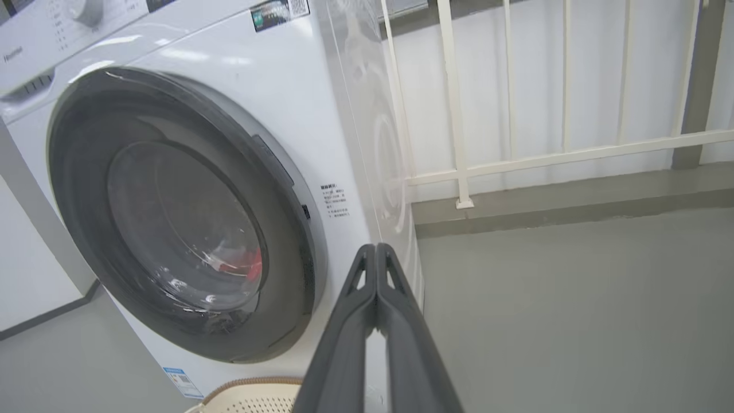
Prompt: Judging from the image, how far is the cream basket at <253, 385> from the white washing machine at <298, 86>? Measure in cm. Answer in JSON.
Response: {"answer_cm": 56.5}

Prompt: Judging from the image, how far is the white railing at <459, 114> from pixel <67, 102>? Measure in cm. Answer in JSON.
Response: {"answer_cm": 114.8}

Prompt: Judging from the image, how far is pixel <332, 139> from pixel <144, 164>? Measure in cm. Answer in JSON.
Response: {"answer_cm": 31.4}

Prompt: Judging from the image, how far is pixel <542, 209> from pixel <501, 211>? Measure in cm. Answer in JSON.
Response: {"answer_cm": 14.8}

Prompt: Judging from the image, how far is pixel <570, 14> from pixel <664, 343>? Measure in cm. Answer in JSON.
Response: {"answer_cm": 107.8}

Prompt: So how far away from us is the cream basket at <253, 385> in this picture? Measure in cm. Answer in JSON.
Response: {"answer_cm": 57.1}

